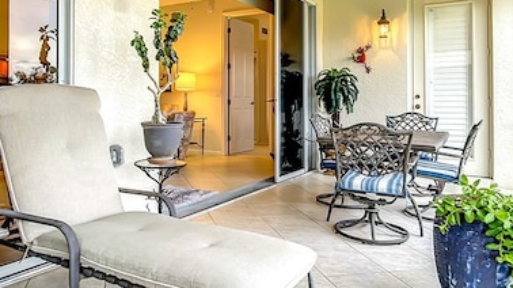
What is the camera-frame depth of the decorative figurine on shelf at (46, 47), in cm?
284.0
